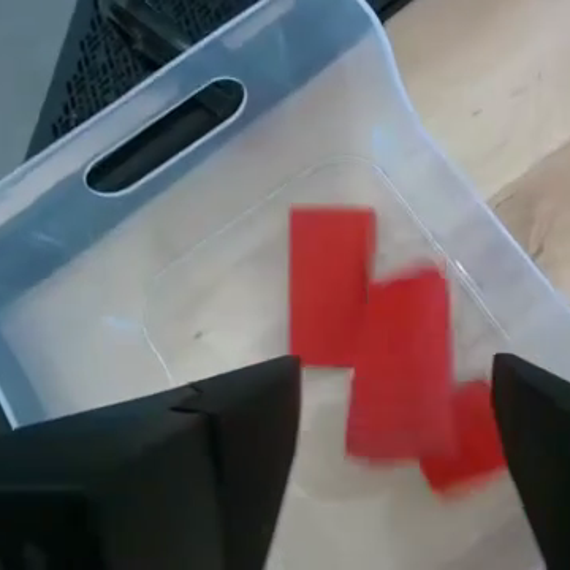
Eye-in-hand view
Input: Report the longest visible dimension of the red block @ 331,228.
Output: 62 mm
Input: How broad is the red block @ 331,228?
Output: 30 mm
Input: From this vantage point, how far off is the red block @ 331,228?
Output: 200 mm
